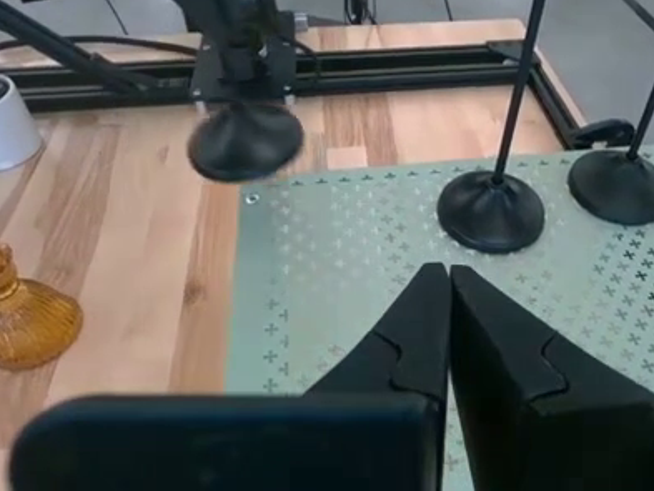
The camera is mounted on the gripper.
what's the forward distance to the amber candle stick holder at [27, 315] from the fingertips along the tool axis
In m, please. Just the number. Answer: 0.250
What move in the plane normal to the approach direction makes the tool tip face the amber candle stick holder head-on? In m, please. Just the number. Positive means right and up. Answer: -0.287, -0.170
